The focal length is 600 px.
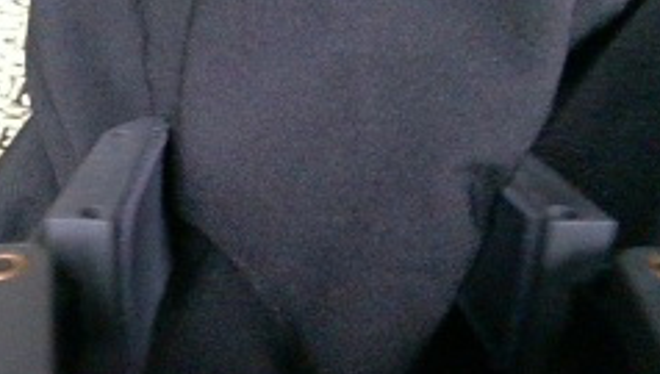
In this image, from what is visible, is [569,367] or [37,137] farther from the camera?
[37,137]

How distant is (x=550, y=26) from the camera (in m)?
0.104

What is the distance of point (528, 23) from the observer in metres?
0.104

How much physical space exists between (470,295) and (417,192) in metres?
0.019

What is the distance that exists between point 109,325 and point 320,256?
0.041 metres

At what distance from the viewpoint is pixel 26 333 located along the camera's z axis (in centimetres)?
5.9

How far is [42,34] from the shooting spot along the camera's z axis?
122mm

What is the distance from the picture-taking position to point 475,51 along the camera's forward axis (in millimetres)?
103

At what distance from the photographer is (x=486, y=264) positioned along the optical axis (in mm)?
99

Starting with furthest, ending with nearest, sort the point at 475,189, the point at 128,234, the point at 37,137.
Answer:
the point at 37,137
the point at 475,189
the point at 128,234

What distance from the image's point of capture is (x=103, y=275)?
0.077 metres

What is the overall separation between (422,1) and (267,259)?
5.2 cm

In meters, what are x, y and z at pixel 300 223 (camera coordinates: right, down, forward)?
(-0.005, 0.006, 0.107)

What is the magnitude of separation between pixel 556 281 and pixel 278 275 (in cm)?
4.6

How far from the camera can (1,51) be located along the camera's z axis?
0.138 m

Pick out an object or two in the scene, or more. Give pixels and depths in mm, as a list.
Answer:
- dark garment (339, 95): 104 mm

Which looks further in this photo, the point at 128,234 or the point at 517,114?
the point at 517,114

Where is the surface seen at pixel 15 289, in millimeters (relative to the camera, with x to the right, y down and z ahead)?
(-36, 12, 66)
